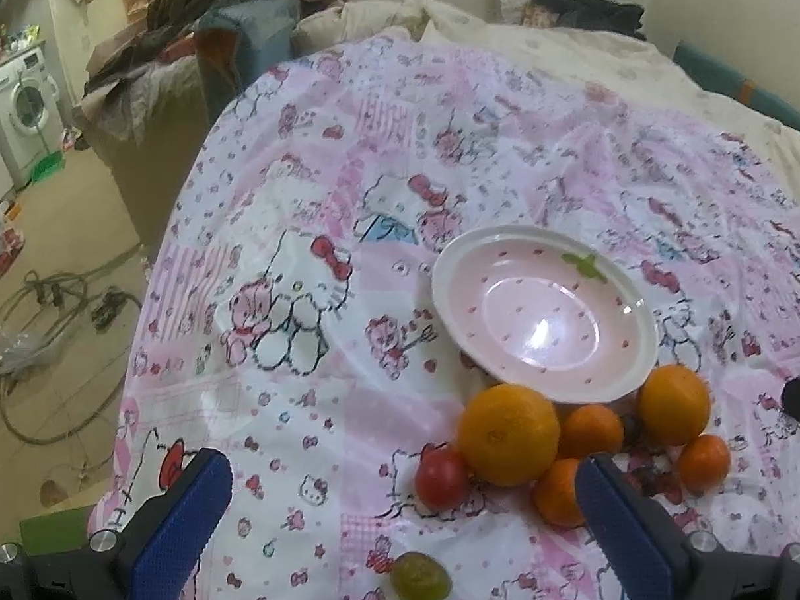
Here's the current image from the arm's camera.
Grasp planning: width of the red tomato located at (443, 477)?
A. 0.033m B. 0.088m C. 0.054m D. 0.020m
A
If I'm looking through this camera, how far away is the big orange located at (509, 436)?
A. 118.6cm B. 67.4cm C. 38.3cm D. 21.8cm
D
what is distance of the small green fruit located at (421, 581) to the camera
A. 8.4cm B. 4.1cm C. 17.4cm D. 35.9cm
C
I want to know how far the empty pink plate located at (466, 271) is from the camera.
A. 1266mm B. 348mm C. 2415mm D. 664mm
B
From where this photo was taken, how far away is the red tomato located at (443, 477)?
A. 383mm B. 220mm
B
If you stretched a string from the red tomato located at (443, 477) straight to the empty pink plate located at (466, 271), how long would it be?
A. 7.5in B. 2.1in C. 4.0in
A
